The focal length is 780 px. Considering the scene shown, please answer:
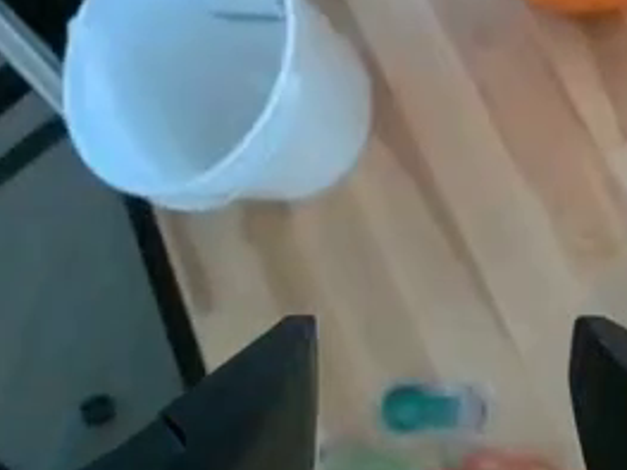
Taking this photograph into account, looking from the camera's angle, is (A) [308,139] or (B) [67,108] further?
(B) [67,108]

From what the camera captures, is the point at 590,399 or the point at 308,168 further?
the point at 308,168

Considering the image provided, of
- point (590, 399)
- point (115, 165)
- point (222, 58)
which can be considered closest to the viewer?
point (590, 399)

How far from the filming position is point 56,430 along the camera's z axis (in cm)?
167.5

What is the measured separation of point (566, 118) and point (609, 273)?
8.5 cm

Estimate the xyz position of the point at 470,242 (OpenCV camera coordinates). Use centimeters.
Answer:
(8.6, 0.4, 41.9)

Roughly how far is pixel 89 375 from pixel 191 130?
50.17 inches

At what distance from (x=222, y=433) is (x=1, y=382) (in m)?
1.868

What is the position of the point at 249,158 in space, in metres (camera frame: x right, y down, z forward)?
(-0.029, -0.036, 0.368)

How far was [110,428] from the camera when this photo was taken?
1598 millimetres

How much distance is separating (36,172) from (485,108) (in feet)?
5.212

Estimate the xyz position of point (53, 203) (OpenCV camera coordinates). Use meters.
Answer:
(-0.572, -0.070, 1.793)

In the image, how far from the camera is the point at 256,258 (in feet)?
1.618

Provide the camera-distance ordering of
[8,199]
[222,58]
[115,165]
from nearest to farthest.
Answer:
[115,165] → [222,58] → [8,199]

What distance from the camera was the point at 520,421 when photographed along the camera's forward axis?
1.281ft

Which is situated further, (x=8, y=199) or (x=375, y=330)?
(x=8, y=199)

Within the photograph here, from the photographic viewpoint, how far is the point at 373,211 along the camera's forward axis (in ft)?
1.490

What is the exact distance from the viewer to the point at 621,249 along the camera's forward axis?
0.376m

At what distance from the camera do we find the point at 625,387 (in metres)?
0.084

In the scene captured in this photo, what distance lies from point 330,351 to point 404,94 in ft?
0.514

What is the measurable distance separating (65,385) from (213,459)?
5.637 ft

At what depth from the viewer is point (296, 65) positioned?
0.359 metres

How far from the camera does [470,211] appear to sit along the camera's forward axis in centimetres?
42.2
